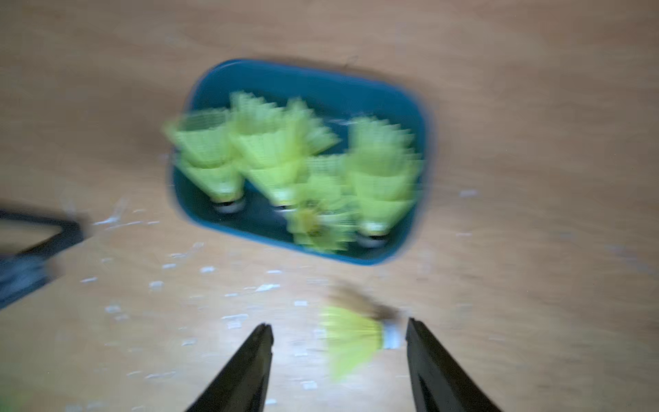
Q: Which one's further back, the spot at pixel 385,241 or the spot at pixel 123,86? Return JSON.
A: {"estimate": "spot at pixel 123,86"}
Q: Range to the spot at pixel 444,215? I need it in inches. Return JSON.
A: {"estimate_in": 10.5}
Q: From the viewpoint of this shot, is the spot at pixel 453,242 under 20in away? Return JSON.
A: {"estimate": true}
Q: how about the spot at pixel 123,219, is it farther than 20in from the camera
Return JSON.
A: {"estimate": false}
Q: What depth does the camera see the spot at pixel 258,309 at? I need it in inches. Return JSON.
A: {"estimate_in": 10.5}
